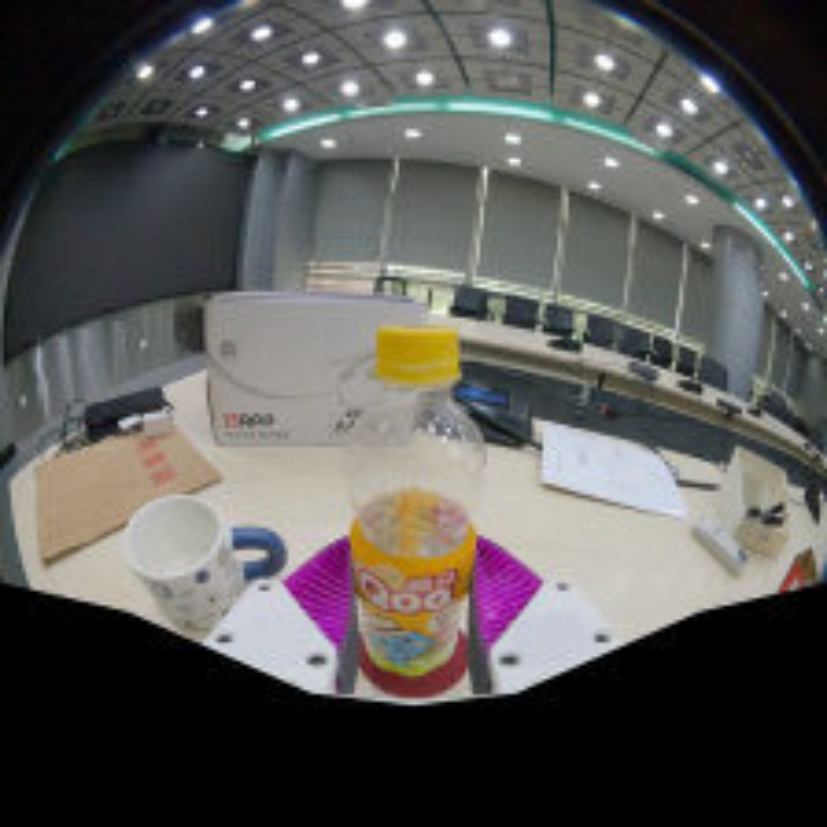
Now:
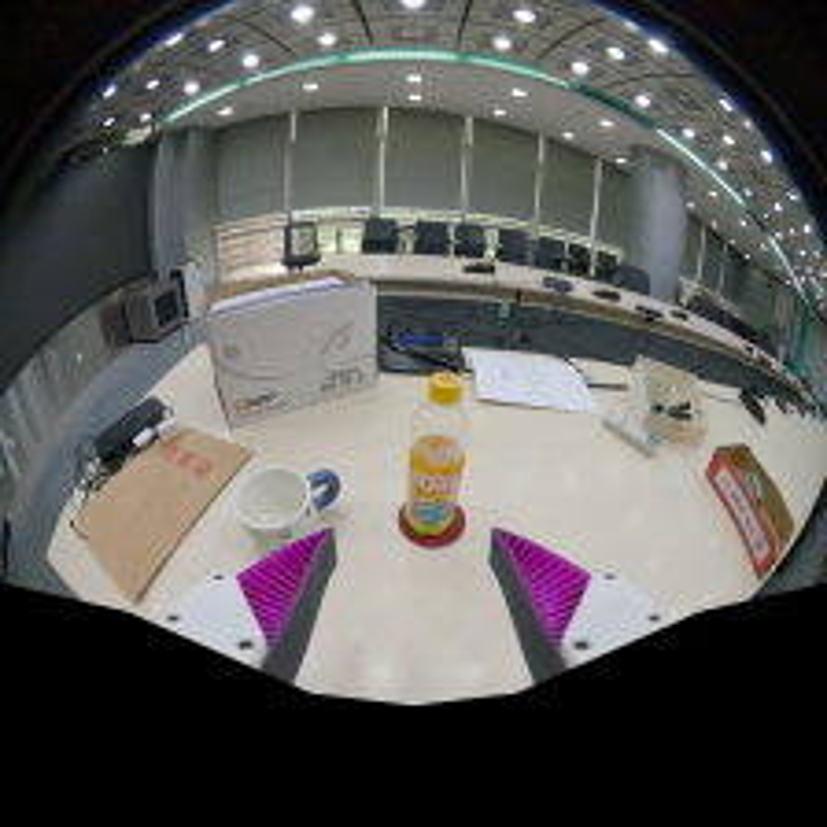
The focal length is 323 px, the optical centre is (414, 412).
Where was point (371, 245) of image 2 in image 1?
[459, 311]
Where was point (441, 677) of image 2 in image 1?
out of view
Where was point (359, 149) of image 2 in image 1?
[458, 211]
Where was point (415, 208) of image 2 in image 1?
[508, 282]
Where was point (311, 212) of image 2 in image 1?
[406, 268]
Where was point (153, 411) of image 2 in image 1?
[151, 401]
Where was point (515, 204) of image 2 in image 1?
[605, 290]
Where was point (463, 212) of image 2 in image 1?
[555, 292]
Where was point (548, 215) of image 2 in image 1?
[635, 304]
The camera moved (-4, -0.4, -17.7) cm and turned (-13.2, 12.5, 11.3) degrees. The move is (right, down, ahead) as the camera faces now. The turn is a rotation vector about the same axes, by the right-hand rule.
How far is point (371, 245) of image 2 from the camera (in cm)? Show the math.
In image 1: (459, 311)
Lens distortion: too large to triangulate
Depth ≈ 396.8 cm
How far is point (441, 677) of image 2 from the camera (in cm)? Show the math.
In image 1: out of view, so can't triangulate
Depth ≈ 24.1 cm
